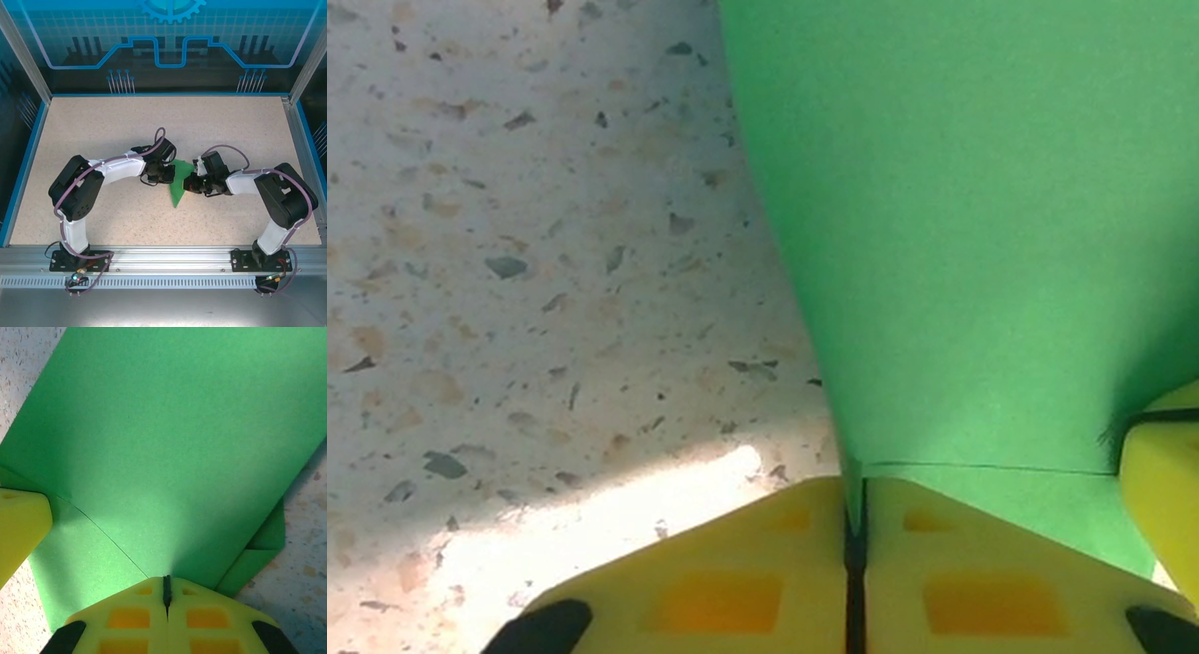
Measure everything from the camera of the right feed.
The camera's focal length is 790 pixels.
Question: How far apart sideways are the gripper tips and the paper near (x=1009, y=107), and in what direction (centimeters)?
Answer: 2.1 centimeters to the right

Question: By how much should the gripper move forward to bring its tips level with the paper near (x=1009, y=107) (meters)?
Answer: 0.039 meters

